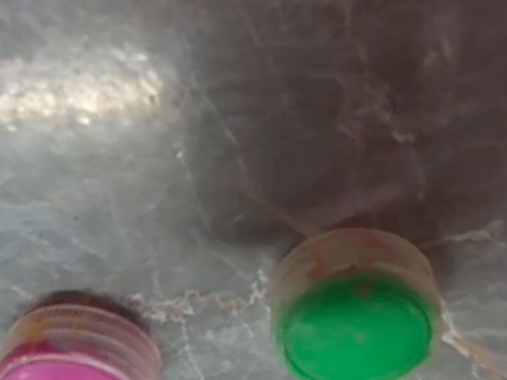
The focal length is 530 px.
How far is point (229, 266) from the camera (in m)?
0.105
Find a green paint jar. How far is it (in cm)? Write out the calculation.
Location: (356, 305)
Edges: (272, 323), (439, 295)
Size in pixels = sqrt((439 - 272)^2 + (323 - 295)^2) = 169 px
Actual size ≈ 3.1 cm
Distance from the camera = focal length * actual size / size in pixels = 530 * 3.1 / 169 = 9.7 cm
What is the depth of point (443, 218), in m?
0.100
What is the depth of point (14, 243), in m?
0.101
